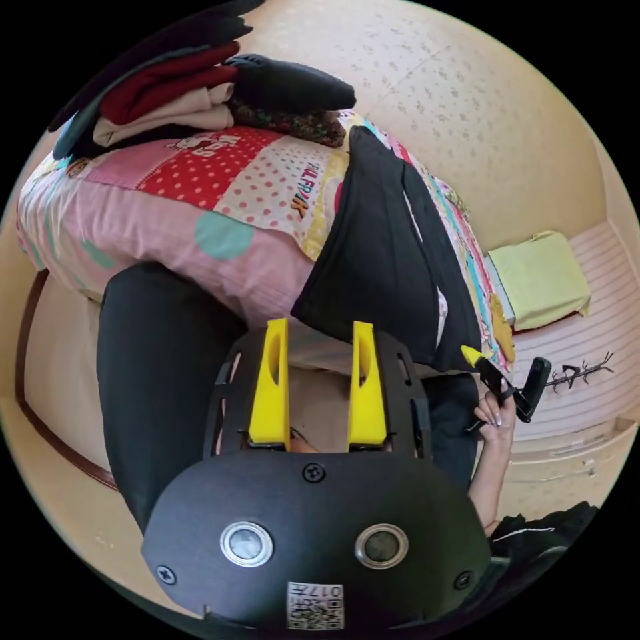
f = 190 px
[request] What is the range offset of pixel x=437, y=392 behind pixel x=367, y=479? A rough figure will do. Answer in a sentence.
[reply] Along the optical axis, pixel x=437, y=392 is offset behind pixel x=367, y=479 by 47 centimeters.
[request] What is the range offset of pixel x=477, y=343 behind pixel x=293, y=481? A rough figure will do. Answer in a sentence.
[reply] Along the optical axis, pixel x=477, y=343 is offset behind pixel x=293, y=481 by 49 centimeters.
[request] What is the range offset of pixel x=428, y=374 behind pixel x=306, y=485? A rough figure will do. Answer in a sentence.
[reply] Along the optical axis, pixel x=428, y=374 is offset behind pixel x=306, y=485 by 48 centimeters.
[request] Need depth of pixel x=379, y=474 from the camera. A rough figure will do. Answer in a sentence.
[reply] The estimated depth of pixel x=379, y=474 from the camera is 4 centimeters.
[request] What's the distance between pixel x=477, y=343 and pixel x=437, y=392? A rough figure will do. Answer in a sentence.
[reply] From pixel x=477, y=343 to pixel x=437, y=392 it is 24 centimeters.
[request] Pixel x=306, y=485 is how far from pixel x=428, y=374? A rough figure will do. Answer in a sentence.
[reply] As the crow flies, pixel x=428, y=374 to pixel x=306, y=485 is 59 centimeters.
